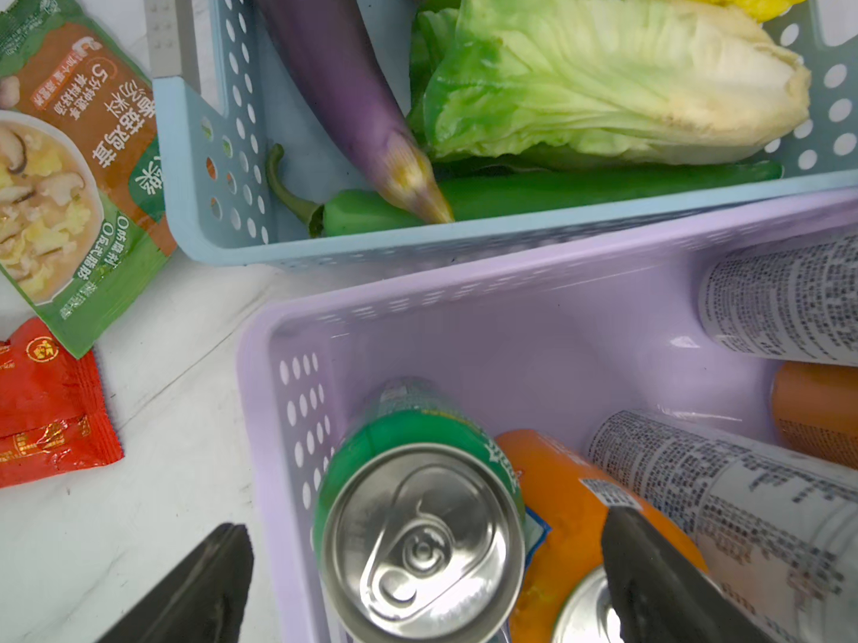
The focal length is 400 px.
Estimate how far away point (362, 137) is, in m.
0.159
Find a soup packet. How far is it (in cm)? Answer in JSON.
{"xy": [31, 135], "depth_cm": 20.1}
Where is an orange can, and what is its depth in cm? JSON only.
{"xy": [571, 492], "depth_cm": 13.4}
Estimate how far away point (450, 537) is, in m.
0.103
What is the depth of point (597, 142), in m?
0.152
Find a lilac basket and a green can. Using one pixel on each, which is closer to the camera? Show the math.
Lilac basket: at (559, 334), depth ≈ 21.7 cm
Green can: at (417, 522), depth ≈ 10.3 cm
Comparison: 10.3 < 21.7
Answer: green can
